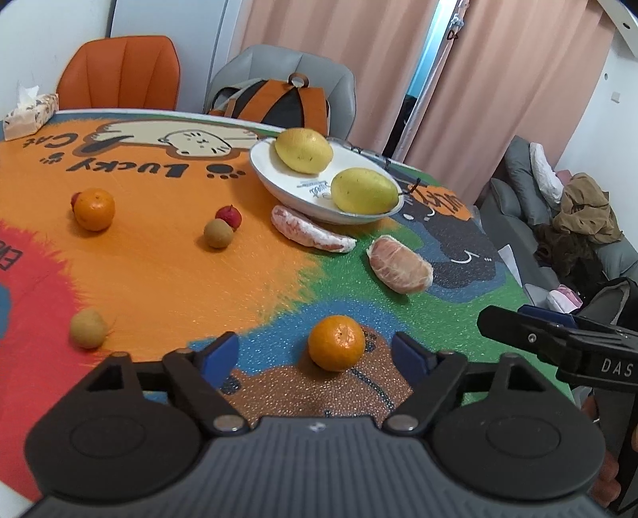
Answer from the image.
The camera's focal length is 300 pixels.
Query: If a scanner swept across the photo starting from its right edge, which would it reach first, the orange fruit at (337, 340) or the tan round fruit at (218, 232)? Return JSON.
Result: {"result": "the orange fruit"}
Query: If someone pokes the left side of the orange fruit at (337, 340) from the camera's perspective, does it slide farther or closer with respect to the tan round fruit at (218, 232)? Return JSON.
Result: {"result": "farther"}
